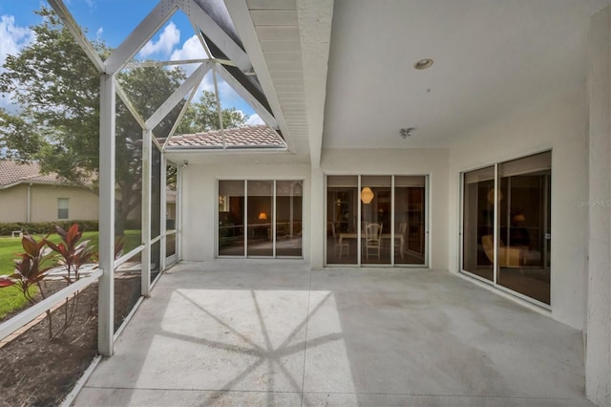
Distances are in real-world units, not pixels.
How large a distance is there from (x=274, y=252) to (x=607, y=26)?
675 centimetres

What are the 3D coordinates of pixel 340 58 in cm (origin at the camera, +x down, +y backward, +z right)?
(-148, -255, 36)

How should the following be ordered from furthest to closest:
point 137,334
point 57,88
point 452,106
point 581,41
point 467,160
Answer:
point 467,160 → point 452,106 → point 137,334 → point 581,41 → point 57,88

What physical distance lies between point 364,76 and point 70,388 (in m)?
4.12

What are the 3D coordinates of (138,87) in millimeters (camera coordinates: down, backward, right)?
(-1544, -3326, -2218)

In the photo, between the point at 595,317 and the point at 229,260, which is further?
the point at 229,260

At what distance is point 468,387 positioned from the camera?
2.20 meters

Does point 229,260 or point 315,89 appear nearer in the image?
point 315,89

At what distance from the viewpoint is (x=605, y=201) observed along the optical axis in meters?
1.96

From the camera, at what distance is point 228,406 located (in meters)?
2.00

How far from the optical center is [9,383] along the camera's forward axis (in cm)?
162

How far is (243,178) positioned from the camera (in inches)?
280

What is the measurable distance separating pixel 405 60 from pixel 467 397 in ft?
10.3

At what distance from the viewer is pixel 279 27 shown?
1.84 m

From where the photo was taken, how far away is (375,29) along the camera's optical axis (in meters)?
2.14

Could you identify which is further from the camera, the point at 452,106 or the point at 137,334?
the point at 452,106

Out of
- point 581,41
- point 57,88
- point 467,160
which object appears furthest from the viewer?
point 467,160

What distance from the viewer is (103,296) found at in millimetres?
2562

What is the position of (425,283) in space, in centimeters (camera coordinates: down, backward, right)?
(163, -510, 244)

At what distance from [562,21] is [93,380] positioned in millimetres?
5119

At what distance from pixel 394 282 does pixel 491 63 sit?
4.00 metres

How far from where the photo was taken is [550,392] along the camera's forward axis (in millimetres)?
2154

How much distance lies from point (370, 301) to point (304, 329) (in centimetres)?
143
